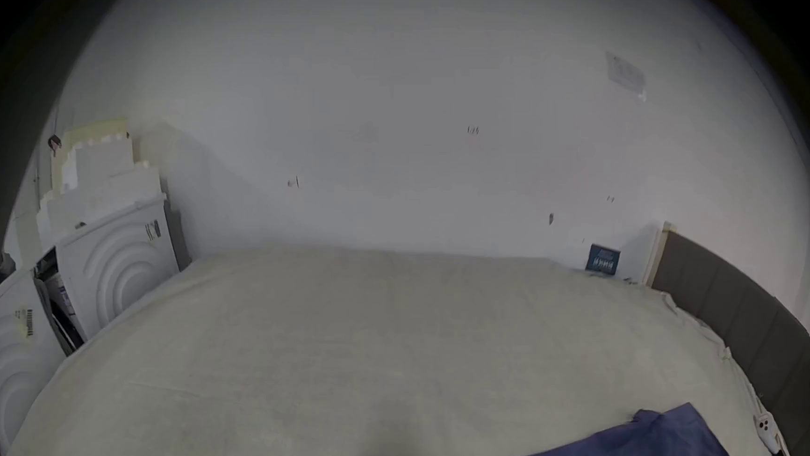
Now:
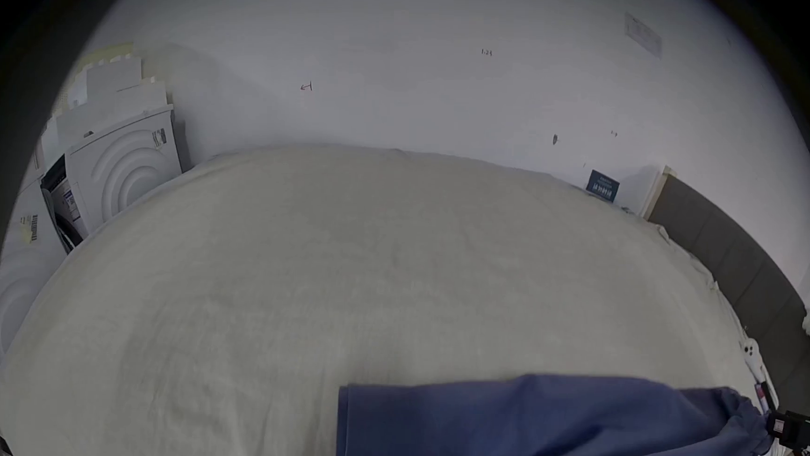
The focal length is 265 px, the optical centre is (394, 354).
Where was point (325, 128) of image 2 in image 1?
[314, 227]
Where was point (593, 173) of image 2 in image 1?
[593, 248]
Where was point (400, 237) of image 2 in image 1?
[367, 448]
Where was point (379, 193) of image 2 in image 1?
[353, 357]
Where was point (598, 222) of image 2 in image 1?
[603, 330]
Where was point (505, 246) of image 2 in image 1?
[490, 438]
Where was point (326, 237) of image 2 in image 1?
[288, 448]
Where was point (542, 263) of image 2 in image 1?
[532, 454]
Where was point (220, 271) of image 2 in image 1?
out of view
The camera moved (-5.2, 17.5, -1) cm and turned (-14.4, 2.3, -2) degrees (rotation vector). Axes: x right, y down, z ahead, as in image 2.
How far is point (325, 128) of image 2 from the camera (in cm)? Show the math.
In image 1: (314, 227)
Lens distortion: too large to triangulate
Depth ≈ 76.9 cm
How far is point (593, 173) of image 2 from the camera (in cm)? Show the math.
In image 1: (593, 248)
Lens distortion: too large to triangulate
Depth ≈ 76.5 cm
